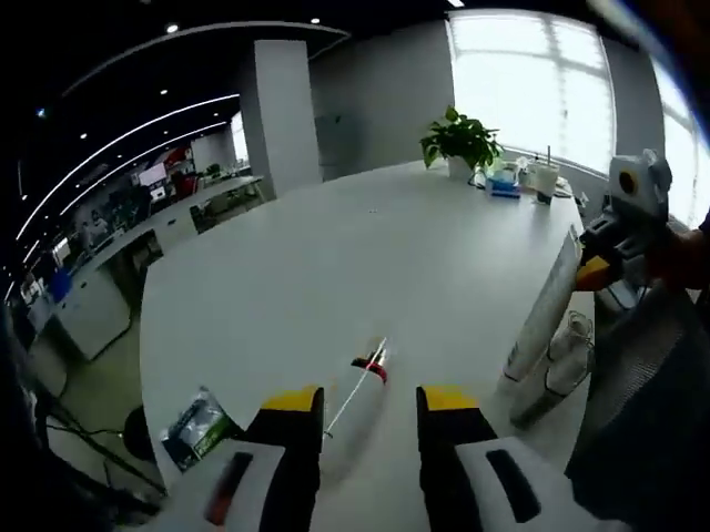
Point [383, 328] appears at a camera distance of 31.4 centimetres.
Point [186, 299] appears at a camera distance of 41.6 centimetres.
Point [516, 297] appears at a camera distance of 32.8 centimetres.
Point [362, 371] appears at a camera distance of 26.2 centimetres.
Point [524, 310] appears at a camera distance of 30.1 centimetres.
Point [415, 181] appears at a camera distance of 98.8 centimetres.
